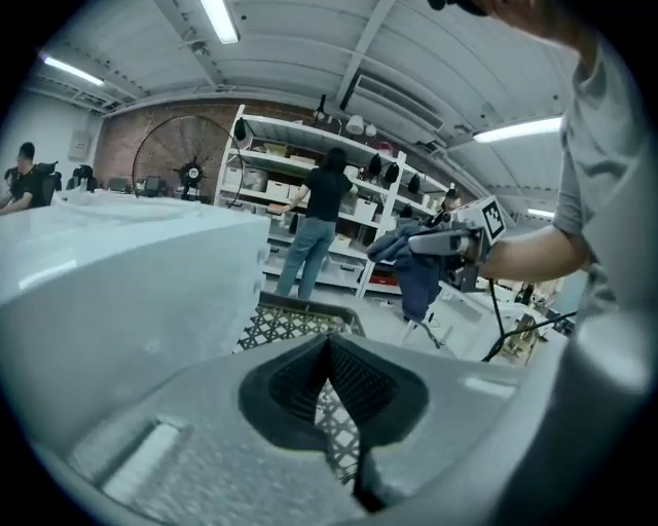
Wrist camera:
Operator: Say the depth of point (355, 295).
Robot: About 2.06 m
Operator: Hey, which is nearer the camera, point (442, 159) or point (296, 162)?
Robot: Point (296, 162)
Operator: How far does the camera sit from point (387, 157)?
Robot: About 1.54 m
